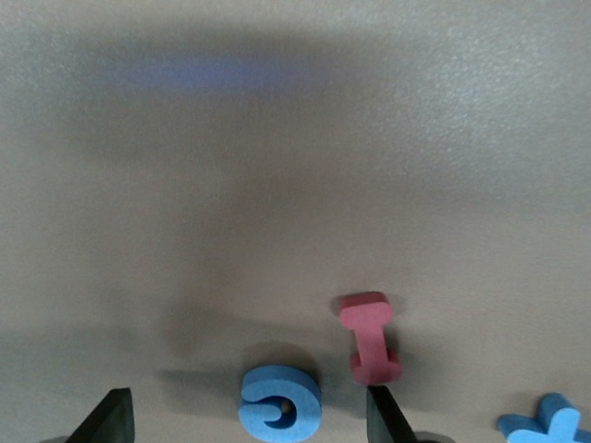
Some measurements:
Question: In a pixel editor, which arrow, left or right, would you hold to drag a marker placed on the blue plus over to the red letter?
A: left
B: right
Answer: A

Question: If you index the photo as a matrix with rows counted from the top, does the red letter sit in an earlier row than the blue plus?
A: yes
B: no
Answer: A

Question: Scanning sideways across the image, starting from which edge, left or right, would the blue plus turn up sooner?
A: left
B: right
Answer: B

